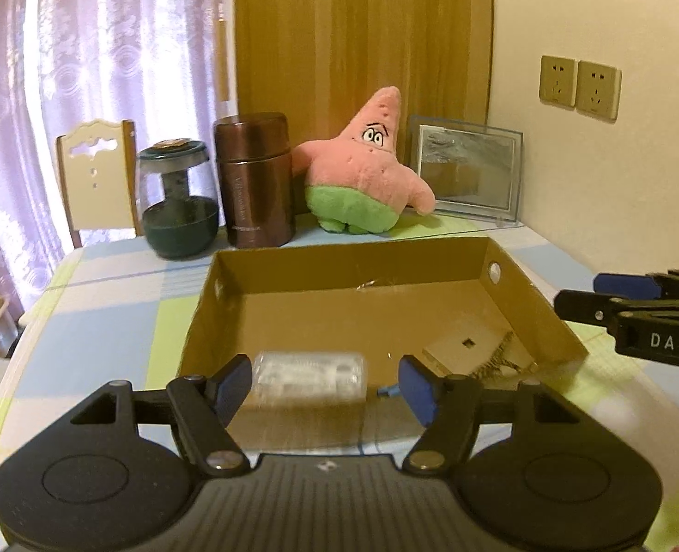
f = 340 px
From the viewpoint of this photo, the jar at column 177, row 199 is seventeen inches away.
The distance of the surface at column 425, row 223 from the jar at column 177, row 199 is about sixteen inches.
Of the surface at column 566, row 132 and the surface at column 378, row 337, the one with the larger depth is the surface at column 566, row 132.
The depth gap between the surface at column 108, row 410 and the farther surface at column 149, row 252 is sixteen inches.
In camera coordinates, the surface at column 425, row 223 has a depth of twenty-three inches.
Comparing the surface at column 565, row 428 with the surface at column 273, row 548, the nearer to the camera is the surface at column 273, row 548.
